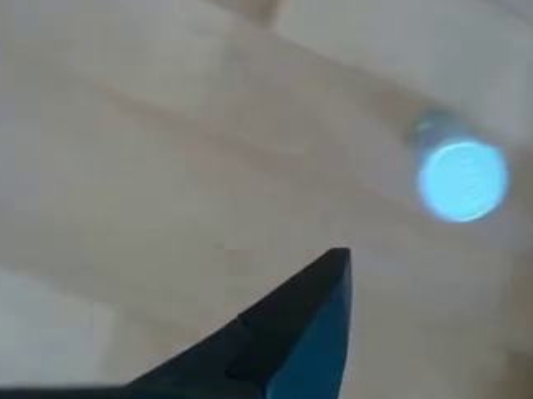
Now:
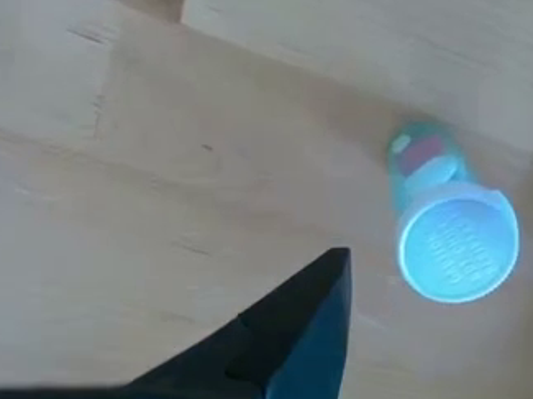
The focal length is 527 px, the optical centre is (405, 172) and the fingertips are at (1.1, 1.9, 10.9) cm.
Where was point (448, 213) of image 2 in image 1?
[461, 153]
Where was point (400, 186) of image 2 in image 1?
[423, 155]
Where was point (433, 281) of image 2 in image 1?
[448, 199]
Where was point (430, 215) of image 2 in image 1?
[448, 155]
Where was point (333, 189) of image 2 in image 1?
[369, 159]
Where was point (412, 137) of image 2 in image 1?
[432, 121]
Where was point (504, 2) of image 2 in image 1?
[502, 29]
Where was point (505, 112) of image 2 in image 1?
[505, 108]
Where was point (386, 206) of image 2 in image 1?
[407, 170]
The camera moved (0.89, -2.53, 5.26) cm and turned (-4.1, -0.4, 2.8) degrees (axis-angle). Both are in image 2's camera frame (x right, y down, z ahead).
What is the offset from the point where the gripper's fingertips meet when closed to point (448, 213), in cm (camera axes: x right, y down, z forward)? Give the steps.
Match in image 1: (461, 153)
Lens distortion: small
With the camera's turn undone = (461, 153) rotated by (4.1, 0.4, -2.8) degrees = (463, 112)
Parallax in y = 112 − 213 = -101 px
Pixels from centre = 112 − 172 = -60 px
Depth = (focal length × move down − pixels from centre × move ahead) ÷ parallax = (527 × (-2.53) − (-60) × 5.26) ÷ (-101) = (-1333.31 − (-315.6)) ÷ (-101) = -1017.71 ÷ (-101) = 10.1 cm
Right of the camera = (x − centre x) × depth ÷ focal length = (448 − 405) × 10.1 ÷ 527 = 0.8 cm
Down from the camera = (y − centre y) × depth ÷ focal length = (213 − 172) × 10.1 ÷ 527 = 0.8 cm
From the fingertips = (right, down, depth) − fingertips = (0.8, 0.8, 10.1) − (1.1, 1.9, 10.9) = (-0.3, -1.1, -0.8) cm
Between the fingers? maybe
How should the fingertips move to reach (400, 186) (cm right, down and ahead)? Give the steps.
Match in image 1: (423, 155)
Lens distortion: small
With the camera's turn undone = (423, 155) rotated by (4.1, 0.4, -2.8) degrees = (425, 116)
Parallax in y = 116 − 186 = -70 px
Pixels from centre = 116 − 172 = -56 px
Depth = (focal length × move down − pixels from centre × move ahead) ÷ parallax = (527 × (-2.53) − (-56) × 5.26) ÷ (-70) = (-1333.31 − (-294.56)) ÷ (-70) = -1038.75 ÷ (-70) = 14.8 cm
Right of the camera = (x − centre x) × depth ÷ focal length = (400 − 405) × 14.8 ÷ 527 = -0.1 cm
Down from the camera = (y − centre y) × depth ÷ focal length = (186 − 172) × 14.8 ÷ 527 = 0.4 cm
From the fingertips = (right, down, depth) − fingertips = (-0.1, 0.4, 14.8) − (1.1, 1.9, 10.9) = (-1.2, -1.5, 3.9) cm
Between the fingers? no
